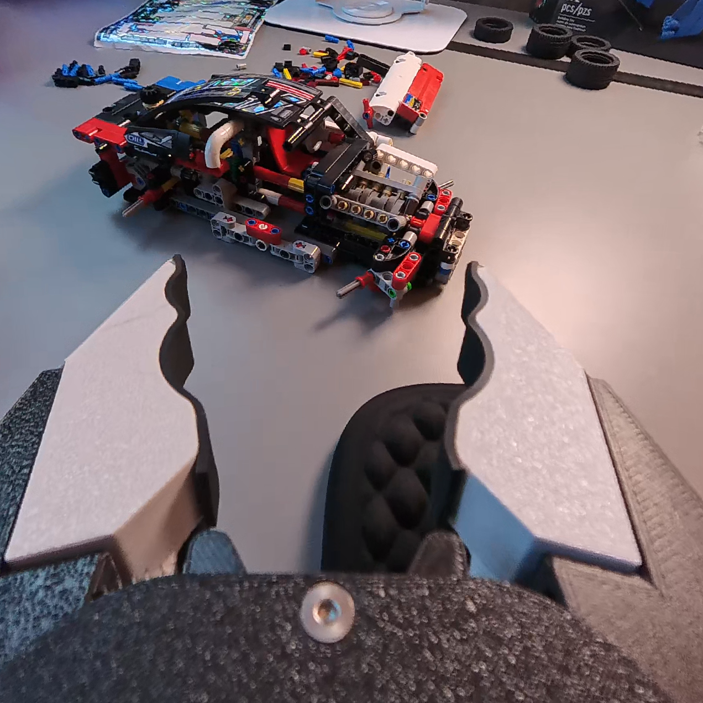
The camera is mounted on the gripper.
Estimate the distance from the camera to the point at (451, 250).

240 millimetres

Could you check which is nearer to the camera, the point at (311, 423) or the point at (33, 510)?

the point at (33, 510)

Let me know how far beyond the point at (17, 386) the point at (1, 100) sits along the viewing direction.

144 millimetres

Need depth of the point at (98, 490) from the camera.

67 millimetres

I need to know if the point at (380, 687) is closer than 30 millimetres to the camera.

no

